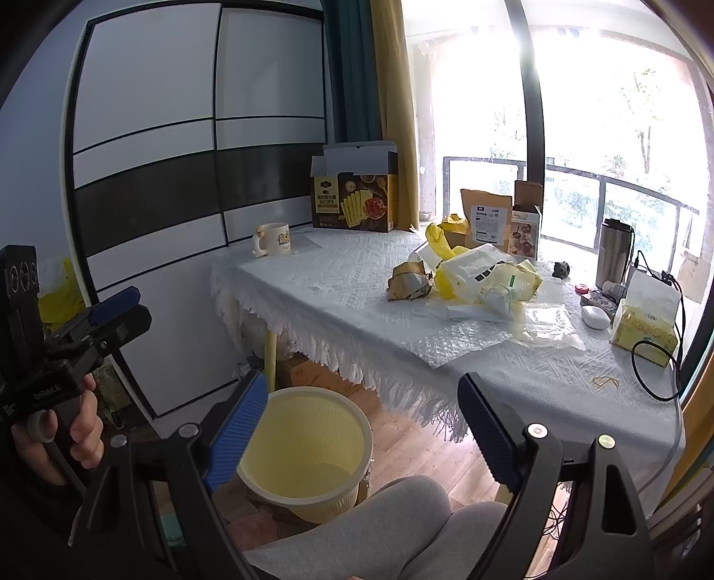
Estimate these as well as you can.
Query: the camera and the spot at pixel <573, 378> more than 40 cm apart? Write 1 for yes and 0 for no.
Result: 0
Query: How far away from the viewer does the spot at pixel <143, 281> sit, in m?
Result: 0.741 m
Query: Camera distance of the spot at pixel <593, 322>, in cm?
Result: 33.2 cm
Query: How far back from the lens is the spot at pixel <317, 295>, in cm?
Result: 52.2 cm
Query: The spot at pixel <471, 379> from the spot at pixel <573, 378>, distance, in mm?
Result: 269 mm
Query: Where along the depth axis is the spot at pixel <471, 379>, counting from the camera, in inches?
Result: 4.0 in
